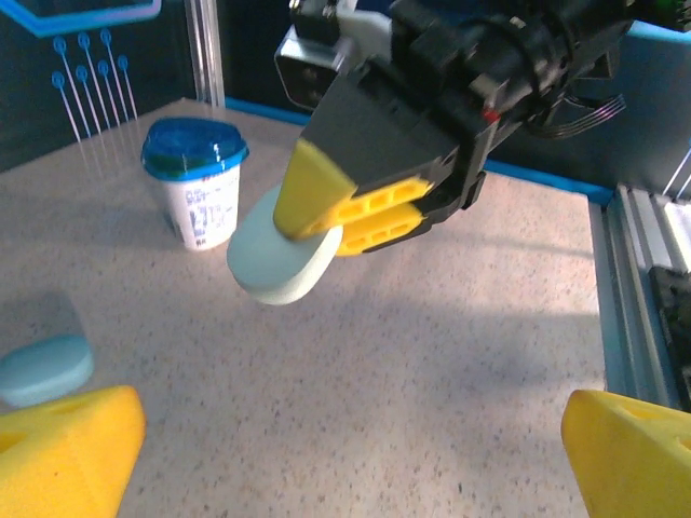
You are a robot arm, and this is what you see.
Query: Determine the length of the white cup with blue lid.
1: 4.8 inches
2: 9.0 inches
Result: 1
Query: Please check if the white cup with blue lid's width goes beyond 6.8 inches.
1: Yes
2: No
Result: 2
